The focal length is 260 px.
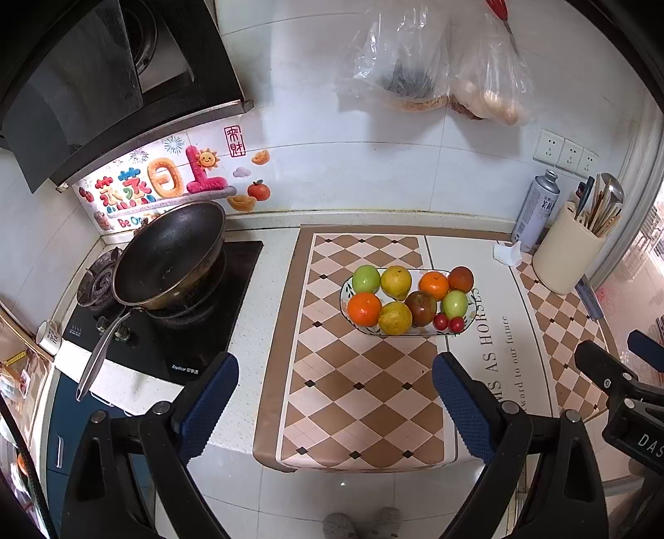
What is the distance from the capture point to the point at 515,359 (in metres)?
0.391

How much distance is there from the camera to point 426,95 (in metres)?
0.328

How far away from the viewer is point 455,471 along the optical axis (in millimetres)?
808

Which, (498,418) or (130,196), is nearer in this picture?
(498,418)

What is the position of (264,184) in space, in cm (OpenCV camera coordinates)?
(-17.3, -24.4, 58.8)

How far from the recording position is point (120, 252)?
2.016 feet

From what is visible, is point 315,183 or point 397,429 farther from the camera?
point 315,183

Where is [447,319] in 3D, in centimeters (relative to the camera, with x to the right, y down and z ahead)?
(20.6, 7.0, 42.8)

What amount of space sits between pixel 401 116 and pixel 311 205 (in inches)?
12.57

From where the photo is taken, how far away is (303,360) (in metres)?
0.434

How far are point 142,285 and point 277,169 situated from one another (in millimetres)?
424

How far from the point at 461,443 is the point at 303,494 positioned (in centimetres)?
88.4

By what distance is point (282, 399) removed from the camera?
39.0 cm

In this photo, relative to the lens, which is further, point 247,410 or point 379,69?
point 247,410

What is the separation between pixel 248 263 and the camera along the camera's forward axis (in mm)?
596

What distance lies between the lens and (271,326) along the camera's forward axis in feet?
1.588

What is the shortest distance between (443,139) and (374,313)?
406 mm

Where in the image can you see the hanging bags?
[440, 66]
